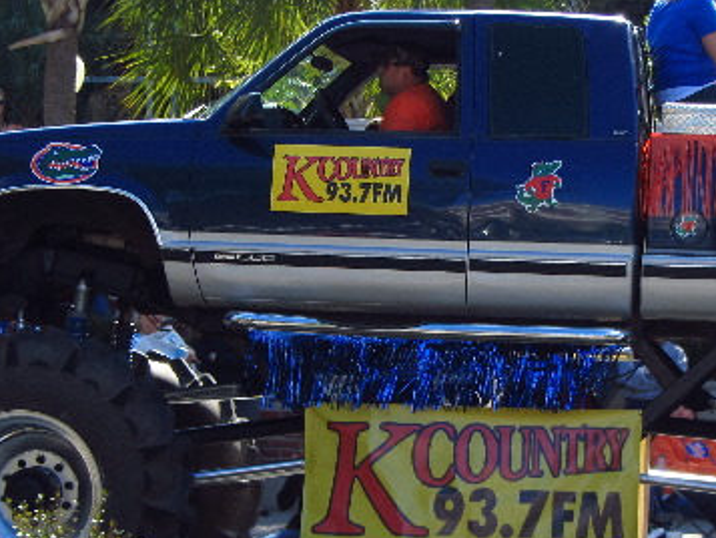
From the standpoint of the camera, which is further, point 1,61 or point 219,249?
point 1,61

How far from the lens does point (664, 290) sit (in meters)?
8.18

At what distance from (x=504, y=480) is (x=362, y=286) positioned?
3.41 ft

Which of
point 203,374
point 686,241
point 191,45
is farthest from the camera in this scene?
point 191,45

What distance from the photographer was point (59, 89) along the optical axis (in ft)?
55.2

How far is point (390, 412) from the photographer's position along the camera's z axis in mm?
8506

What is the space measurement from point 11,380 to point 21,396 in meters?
0.09

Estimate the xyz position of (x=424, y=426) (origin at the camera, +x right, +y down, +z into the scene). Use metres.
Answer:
(0.29, 0.68, 8.46)

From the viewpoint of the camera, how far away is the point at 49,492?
8.49m

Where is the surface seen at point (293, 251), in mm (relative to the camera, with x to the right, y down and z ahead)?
(-275, -73, 8422)

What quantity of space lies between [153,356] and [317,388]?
62.9 inches

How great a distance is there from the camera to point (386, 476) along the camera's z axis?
27.7 feet

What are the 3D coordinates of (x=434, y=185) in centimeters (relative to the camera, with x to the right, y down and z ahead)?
(33, -36, 832)

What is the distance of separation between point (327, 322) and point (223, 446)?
1.09 meters

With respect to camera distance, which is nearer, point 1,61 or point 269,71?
point 269,71

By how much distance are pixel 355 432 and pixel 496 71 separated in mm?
1689

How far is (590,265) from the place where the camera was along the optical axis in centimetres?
819

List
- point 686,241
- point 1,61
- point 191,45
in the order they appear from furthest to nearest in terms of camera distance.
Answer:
point 1,61
point 191,45
point 686,241

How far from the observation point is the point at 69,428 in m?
8.40

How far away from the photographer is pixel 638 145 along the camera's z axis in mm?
8245

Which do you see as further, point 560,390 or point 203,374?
point 203,374

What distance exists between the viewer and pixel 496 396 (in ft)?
27.7

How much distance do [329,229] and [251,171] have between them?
441 millimetres
